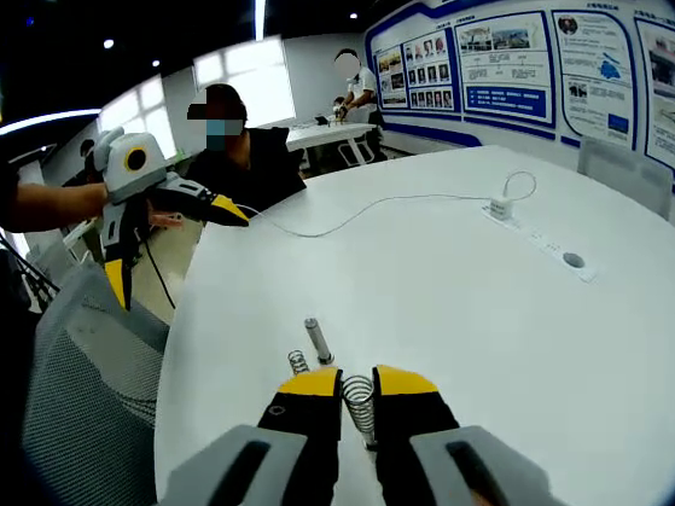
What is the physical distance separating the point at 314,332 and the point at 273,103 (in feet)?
15.72

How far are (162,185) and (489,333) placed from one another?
39.1 cm

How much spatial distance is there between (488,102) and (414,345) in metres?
2.71

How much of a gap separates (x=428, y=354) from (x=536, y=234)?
0.997ft

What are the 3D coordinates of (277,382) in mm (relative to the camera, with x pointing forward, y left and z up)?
(224, 62, -127)

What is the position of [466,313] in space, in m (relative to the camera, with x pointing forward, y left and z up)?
(0.249, -0.141, -0.068)

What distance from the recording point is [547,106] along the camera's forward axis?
49.74 inches

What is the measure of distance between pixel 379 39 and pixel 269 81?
6.818 ft

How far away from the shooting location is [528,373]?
0.545 feet

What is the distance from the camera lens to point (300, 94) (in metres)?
3.97

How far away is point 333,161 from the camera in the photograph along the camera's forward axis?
2573 millimetres

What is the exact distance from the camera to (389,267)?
0.34 meters

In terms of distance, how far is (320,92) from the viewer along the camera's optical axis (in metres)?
4.03

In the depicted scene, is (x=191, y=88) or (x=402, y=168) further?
(x=191, y=88)

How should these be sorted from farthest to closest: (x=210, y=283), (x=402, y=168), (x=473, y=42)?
(x=473, y=42), (x=402, y=168), (x=210, y=283)

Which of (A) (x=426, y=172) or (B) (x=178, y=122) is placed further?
(B) (x=178, y=122)

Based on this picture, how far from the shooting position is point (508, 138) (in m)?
1.86

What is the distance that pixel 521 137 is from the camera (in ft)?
5.58

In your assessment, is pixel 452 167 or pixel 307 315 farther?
pixel 452 167

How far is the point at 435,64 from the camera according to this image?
92.43 inches

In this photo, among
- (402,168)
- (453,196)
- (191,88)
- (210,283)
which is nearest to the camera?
(210,283)

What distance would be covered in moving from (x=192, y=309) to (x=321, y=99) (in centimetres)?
476.1

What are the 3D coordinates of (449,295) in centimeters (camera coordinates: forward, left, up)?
(27.8, -13.2, -5.1)
